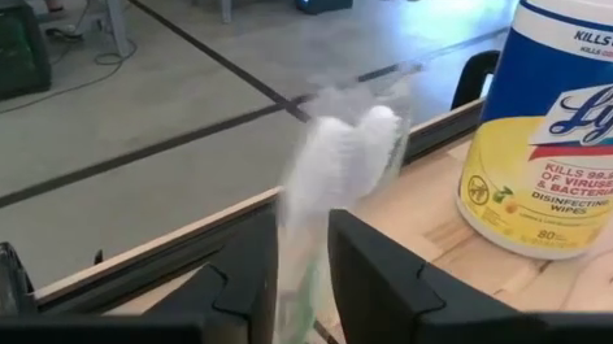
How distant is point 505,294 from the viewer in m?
0.316

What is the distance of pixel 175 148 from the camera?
1954 millimetres

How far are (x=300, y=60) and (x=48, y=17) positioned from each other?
194.0 centimetres

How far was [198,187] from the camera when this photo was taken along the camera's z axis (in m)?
1.735

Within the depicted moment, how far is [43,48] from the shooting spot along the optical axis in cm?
230.2

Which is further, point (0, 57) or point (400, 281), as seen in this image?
point (0, 57)

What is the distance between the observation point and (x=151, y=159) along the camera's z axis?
6.158 feet

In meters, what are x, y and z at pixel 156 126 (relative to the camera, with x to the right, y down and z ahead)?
(-0.774, -0.234, 2.096)

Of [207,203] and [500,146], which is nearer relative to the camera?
[500,146]

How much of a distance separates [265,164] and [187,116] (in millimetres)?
607

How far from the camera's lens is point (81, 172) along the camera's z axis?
69.61 inches

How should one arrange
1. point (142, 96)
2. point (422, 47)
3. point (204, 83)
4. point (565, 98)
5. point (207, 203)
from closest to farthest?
point (565, 98) → point (207, 203) → point (142, 96) → point (204, 83) → point (422, 47)

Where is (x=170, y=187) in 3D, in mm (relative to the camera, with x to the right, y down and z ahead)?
(-572, 65, 1725)

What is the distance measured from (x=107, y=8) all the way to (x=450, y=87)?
7.502 feet

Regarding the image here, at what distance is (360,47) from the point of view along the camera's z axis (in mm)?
3080

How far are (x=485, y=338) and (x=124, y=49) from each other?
3.181m

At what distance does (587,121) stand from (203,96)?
7.481ft

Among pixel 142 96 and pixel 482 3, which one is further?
pixel 482 3

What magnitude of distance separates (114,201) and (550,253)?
63.35 inches

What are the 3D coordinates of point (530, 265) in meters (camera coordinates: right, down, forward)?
(0.169, 0.071, 0.339)

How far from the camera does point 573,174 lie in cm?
29.3

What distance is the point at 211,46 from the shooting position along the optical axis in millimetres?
3013

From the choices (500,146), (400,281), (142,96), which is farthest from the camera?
(142,96)
